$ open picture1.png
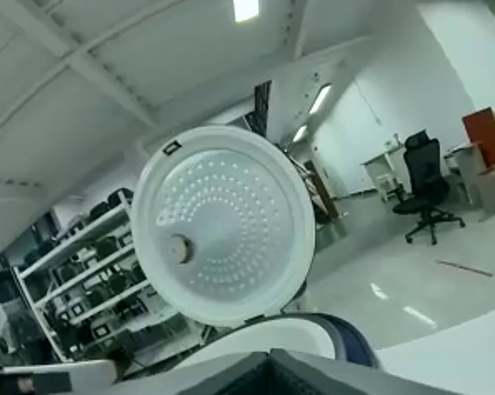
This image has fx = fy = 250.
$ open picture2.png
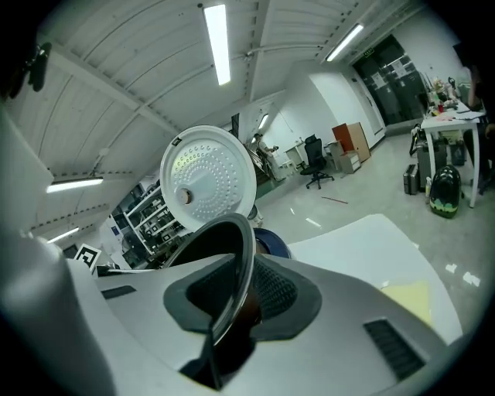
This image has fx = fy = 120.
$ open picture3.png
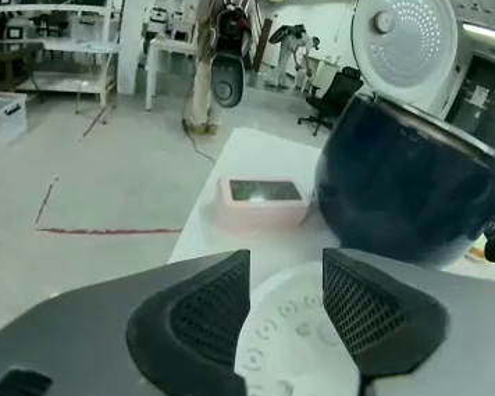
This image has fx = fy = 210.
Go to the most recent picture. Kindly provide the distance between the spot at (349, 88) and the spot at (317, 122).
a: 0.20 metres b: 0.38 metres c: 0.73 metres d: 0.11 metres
c
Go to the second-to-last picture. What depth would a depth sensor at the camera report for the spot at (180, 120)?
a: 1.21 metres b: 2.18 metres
b
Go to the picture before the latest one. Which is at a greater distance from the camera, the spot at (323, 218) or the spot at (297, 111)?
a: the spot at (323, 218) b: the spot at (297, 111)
b
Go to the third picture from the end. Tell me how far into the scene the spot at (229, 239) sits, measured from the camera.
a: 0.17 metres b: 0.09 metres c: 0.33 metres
c
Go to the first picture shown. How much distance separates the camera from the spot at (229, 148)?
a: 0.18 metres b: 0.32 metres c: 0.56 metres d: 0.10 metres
b
